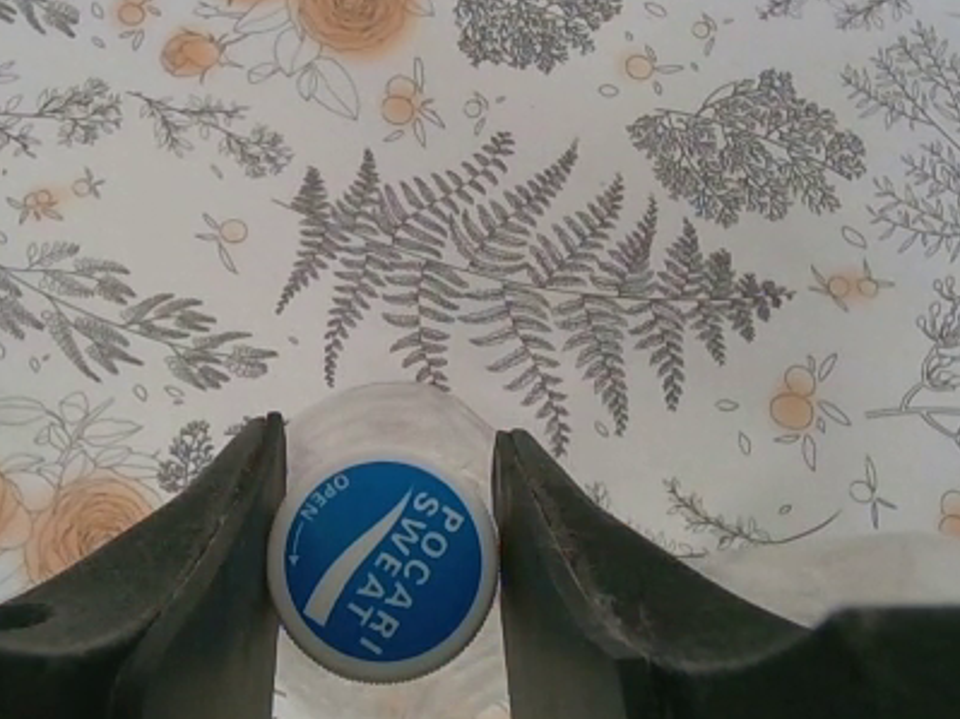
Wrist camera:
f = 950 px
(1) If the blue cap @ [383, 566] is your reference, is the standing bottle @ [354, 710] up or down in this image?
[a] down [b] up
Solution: a
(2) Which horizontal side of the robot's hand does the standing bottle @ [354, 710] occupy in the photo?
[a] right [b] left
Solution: b
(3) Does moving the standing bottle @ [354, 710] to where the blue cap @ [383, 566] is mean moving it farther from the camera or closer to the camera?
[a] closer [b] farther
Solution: a
